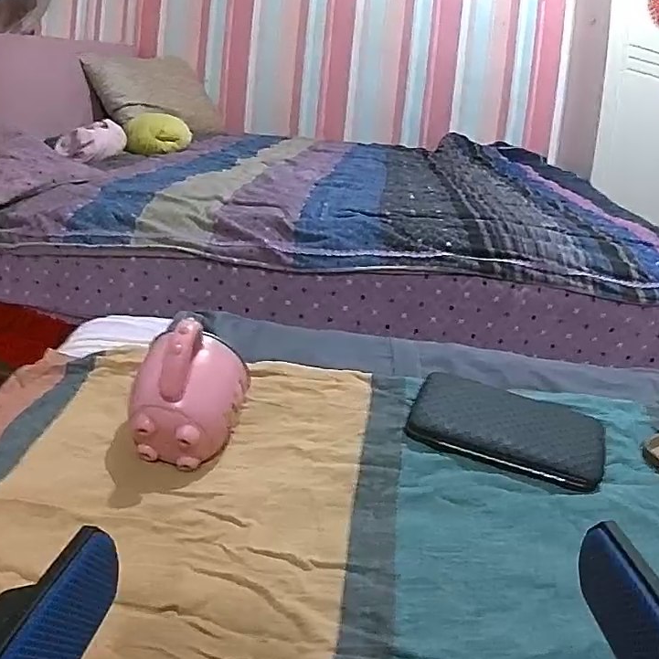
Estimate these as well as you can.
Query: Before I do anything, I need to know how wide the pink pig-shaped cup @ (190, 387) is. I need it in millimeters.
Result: The pink pig-shaped cup @ (190, 387): about 71 millimeters.
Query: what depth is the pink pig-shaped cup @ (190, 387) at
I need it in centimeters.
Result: 33.9 centimeters or so.
